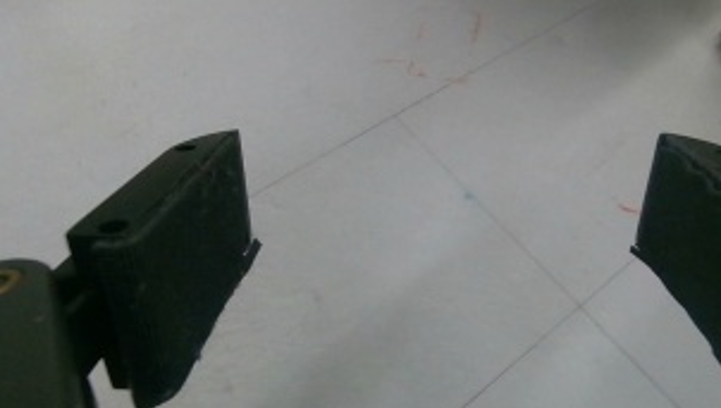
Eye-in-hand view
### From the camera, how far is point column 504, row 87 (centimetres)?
Its depth is about 19.7 cm.

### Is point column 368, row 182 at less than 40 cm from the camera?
yep

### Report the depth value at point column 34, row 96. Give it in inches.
About 7.8 in from the camera.

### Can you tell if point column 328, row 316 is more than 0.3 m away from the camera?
nope

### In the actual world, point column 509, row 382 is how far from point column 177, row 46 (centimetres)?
It comes to 17.5 cm.

